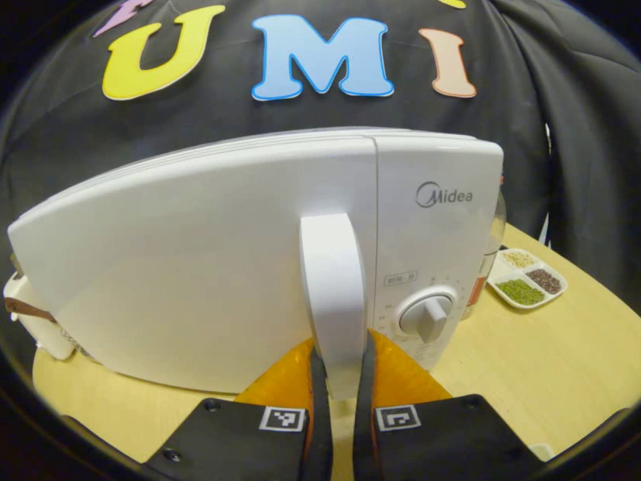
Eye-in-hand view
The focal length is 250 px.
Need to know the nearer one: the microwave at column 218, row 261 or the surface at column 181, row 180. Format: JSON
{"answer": "surface at column 181, row 180"}
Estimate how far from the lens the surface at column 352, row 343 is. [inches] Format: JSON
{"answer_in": 4.1}
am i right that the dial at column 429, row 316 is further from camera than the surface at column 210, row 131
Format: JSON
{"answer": false}
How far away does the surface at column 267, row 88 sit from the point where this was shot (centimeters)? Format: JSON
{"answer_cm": 48.1}
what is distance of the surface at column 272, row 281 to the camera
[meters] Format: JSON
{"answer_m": 0.125}
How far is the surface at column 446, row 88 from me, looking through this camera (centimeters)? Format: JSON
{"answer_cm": 52.9}
